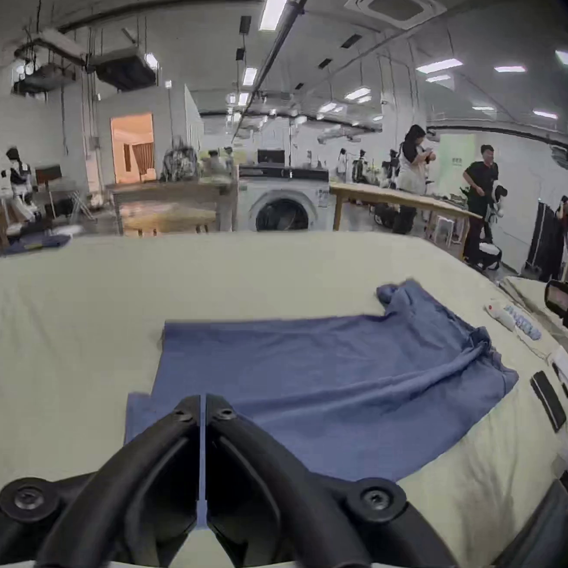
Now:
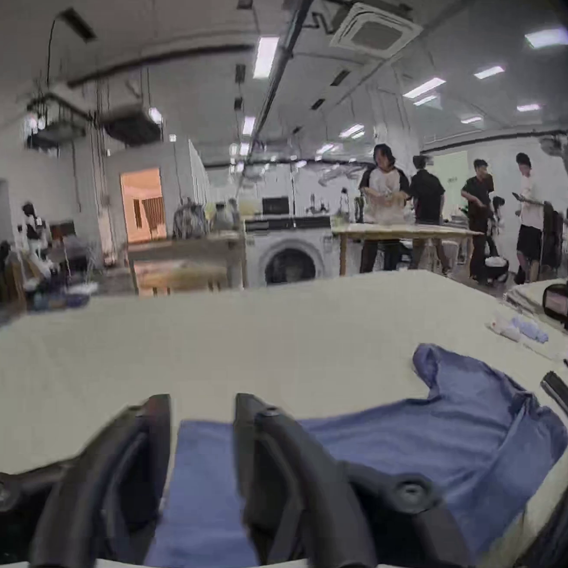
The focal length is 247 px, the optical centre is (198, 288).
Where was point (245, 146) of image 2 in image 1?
[244, 96]
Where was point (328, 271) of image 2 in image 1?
[322, 223]
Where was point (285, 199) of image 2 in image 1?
[281, 152]
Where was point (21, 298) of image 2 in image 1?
[4, 243]
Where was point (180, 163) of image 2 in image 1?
[174, 109]
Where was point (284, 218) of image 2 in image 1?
[280, 167]
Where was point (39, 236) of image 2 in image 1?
[23, 181]
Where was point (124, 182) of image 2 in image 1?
[114, 127]
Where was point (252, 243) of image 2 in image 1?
[245, 189]
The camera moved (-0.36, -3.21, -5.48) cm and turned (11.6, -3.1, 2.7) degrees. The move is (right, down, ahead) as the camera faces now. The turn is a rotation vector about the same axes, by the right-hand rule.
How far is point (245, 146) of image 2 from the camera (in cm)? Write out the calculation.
Same point in image 1: (244, 96)
Lens distortion: too large to triangulate
Estimated depth ≈ 764.6 cm
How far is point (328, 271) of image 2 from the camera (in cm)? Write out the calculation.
Same point in image 1: (322, 223)
Lens distortion: too large to triangulate
Estimated depth ≈ 151.7 cm
